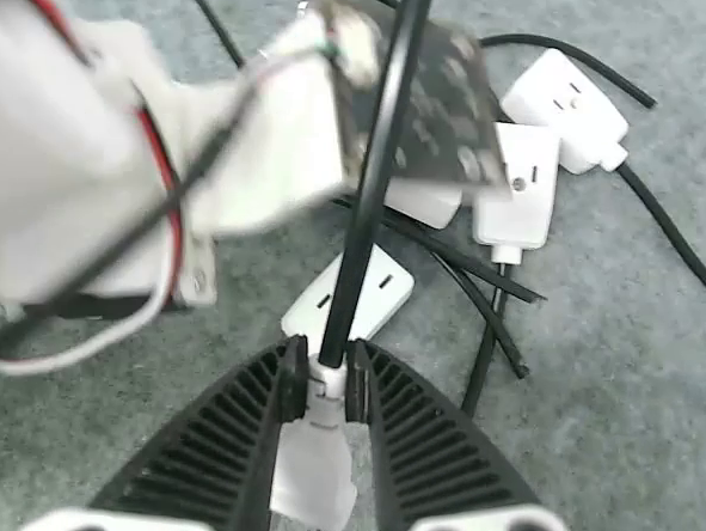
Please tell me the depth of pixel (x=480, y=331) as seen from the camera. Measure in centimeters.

22.7 centimeters

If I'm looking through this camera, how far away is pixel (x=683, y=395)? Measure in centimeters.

22.4 centimeters

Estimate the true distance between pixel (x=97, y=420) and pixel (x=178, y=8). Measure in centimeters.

18.6 centimeters

